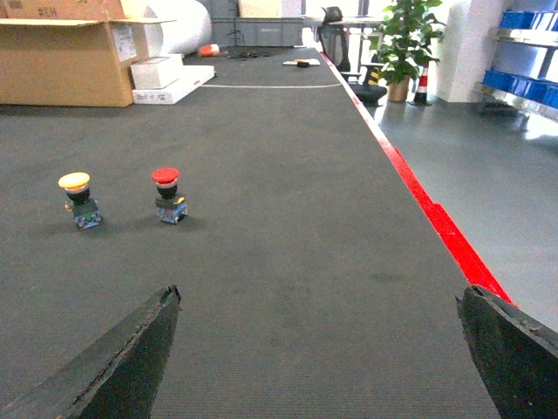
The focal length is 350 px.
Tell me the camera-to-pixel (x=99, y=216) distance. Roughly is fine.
530 mm.

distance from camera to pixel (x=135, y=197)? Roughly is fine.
613 mm.

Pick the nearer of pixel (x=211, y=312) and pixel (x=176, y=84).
Pixel (x=211, y=312).

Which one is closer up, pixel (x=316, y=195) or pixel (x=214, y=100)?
Pixel (x=316, y=195).

